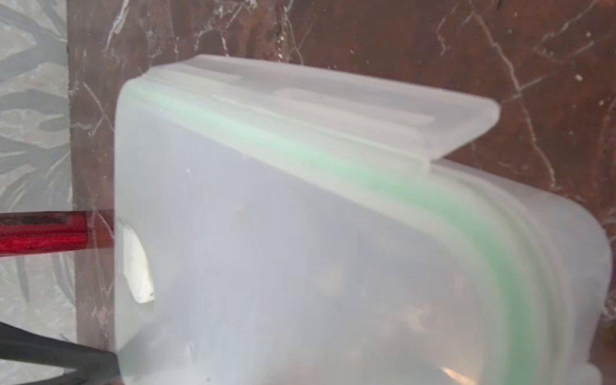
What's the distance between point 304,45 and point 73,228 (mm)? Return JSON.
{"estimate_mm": 473}

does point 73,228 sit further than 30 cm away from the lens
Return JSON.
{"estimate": true}

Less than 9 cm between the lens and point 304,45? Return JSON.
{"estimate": false}

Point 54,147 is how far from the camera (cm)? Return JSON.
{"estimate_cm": 69}

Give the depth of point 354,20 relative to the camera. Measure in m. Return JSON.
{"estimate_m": 0.19}

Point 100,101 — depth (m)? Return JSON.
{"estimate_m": 0.51}

